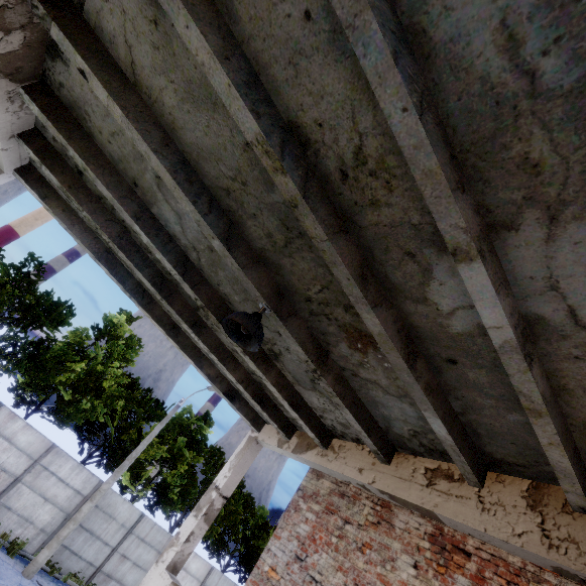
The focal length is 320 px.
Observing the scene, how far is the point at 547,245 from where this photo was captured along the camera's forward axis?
223 centimetres

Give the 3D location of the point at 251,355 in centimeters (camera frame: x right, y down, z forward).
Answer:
(-66, 99, 504)

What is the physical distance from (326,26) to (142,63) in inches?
71.7

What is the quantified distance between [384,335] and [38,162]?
5149mm

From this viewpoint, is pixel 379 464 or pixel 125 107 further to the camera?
pixel 379 464

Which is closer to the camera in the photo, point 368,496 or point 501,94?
point 501,94

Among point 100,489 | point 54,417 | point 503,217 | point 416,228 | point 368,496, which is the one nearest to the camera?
point 503,217

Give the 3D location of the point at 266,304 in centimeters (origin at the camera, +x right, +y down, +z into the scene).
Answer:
(-32, 14, 382)

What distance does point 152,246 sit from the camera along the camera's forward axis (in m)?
4.32

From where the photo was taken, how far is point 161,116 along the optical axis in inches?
126

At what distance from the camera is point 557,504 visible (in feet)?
11.5

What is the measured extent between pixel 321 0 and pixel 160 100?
5.87 feet

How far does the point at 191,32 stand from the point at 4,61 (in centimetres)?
238

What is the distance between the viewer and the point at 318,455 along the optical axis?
19.1ft

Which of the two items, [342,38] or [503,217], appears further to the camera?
[503,217]

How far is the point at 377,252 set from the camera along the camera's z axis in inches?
116

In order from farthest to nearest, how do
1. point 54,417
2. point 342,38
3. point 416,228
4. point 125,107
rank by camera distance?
point 54,417, point 125,107, point 416,228, point 342,38

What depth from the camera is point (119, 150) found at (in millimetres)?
3855

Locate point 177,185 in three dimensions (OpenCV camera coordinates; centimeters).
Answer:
(-119, -110, 328)

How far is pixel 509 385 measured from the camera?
3142 millimetres

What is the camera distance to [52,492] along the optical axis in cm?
1479

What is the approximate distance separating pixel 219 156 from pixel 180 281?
2.04 metres

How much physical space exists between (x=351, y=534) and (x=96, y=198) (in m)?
6.60
